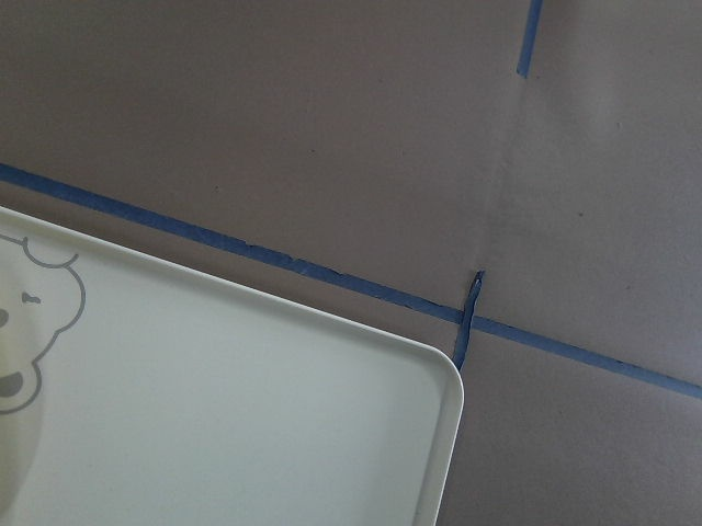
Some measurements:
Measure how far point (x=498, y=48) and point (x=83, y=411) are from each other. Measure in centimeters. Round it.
Taking depth into account, point (x=498, y=48) and point (x=83, y=411) are 40 centimetres apart.
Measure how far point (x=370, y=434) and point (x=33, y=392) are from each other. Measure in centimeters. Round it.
Taking depth into account, point (x=370, y=434) and point (x=33, y=392) are 20 centimetres apart.
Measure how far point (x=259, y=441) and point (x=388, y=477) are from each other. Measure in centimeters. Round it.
Taking depth into account, point (x=259, y=441) and point (x=388, y=477) are 9 centimetres apart.
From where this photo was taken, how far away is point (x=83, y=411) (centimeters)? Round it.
From where the picture was taken, point (x=83, y=411) is about 30 centimetres away.
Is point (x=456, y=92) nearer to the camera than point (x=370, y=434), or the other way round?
Comparing how far point (x=370, y=434) and point (x=456, y=92) are from the camera, the nearer is point (x=370, y=434).
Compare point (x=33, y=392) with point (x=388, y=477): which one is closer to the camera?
Comparing point (x=33, y=392) and point (x=388, y=477), the smaller distance from the camera belongs to point (x=33, y=392).
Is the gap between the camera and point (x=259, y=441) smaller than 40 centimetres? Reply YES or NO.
YES
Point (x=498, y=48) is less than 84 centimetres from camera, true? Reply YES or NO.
YES
